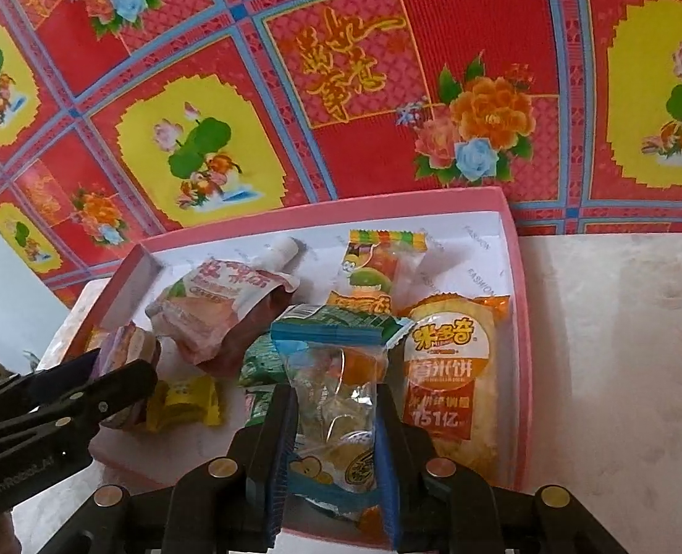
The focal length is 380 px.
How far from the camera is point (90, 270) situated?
0.34m

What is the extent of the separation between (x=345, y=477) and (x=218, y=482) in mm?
49

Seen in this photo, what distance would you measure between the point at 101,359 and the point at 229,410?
8.5 cm

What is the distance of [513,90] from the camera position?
15.1 centimetres

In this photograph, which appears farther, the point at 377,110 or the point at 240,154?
the point at 240,154

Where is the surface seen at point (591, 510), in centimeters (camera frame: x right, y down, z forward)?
(9.4, 8.4, 9.8)

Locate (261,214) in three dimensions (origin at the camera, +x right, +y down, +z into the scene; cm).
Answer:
(-5.2, -4.2, 24.4)

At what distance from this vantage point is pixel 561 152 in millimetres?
166

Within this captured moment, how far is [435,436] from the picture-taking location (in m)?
0.12

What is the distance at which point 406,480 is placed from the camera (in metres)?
0.07

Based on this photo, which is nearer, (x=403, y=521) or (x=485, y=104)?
(x=403, y=521)

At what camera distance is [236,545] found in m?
0.06

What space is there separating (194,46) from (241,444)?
18.9 cm

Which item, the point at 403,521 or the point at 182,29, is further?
the point at 182,29

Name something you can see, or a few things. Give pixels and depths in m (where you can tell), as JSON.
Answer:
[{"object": "orange rice cracker pack", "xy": [450, 370], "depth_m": 0.135}, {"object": "marble table", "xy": [673, 377]}, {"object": "small yellow candy", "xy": [186, 402], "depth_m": 0.172}]

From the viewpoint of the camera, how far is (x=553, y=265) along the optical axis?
0.18 metres

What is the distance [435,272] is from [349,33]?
5.11 inches

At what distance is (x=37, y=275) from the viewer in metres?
0.38
